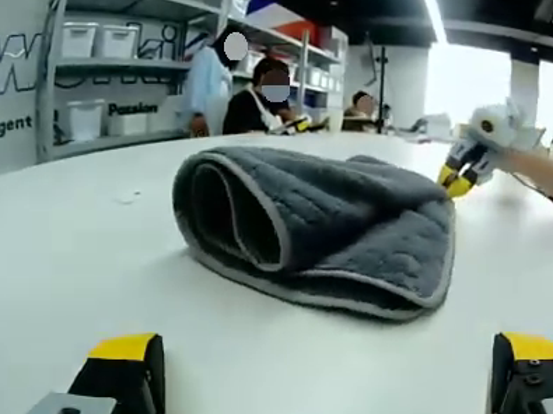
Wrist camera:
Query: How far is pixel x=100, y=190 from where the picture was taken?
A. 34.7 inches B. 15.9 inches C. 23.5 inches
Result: B. 15.9 inches
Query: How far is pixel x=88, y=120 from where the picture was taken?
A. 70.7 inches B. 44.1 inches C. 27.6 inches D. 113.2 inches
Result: A. 70.7 inches
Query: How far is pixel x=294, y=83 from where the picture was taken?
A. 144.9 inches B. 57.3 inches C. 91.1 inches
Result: A. 144.9 inches
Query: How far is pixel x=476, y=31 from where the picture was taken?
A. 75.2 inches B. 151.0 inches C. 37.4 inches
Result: B. 151.0 inches
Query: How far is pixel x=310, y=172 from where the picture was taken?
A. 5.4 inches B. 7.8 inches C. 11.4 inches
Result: B. 7.8 inches
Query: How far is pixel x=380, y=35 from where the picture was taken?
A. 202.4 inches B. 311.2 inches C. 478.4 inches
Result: A. 202.4 inches
